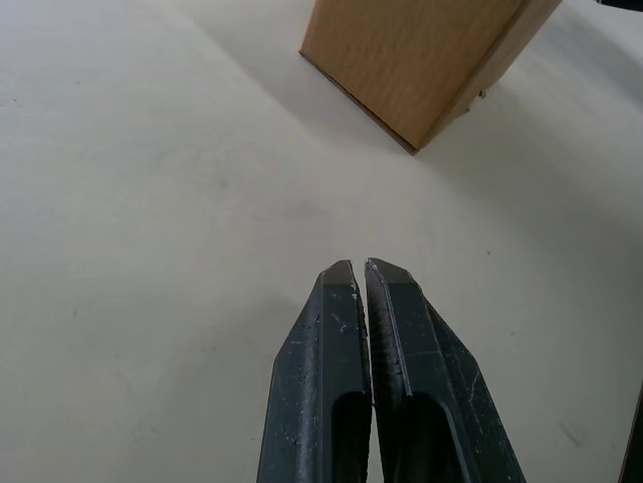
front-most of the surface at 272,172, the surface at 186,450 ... The surface at 186,450
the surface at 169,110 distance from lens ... 13 centimeters
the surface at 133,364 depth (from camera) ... 9 centimeters
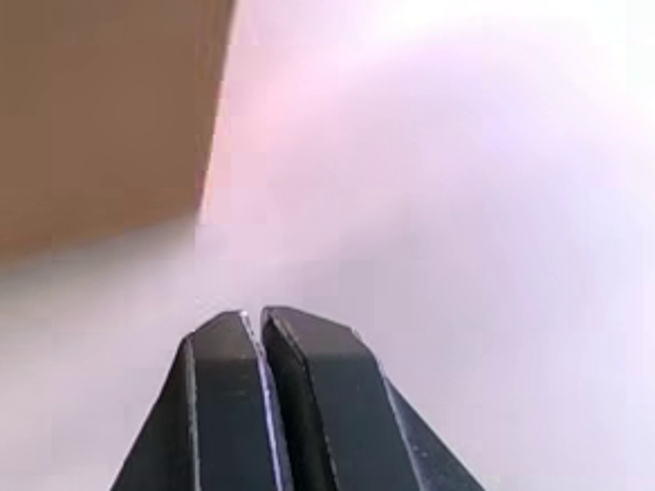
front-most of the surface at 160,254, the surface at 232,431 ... The surface at 232,431
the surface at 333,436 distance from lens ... 7 centimeters
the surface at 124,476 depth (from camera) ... 7 centimeters
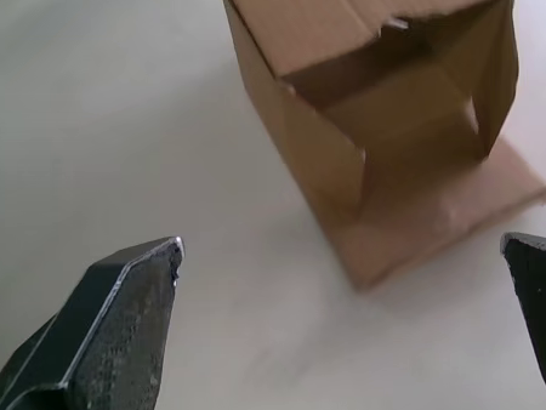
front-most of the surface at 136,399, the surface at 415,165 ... The surface at 136,399
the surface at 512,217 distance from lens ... 19 centimeters
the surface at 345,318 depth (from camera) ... 18 centimeters
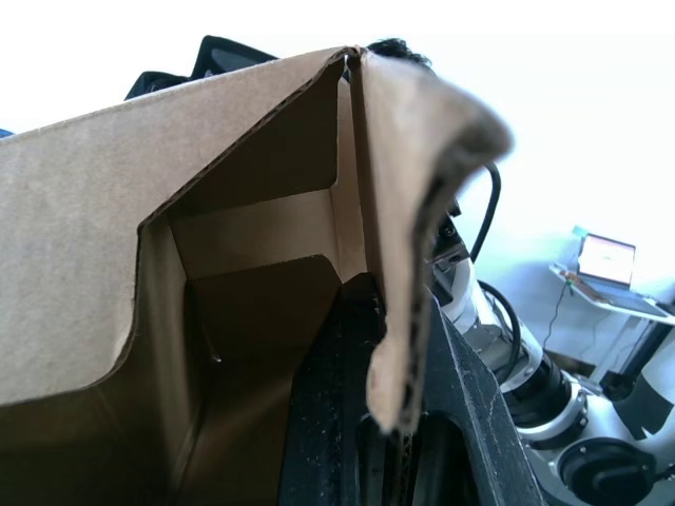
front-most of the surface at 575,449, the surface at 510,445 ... The surface at 510,445
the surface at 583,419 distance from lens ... 32 centimeters
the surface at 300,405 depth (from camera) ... 6 centimeters
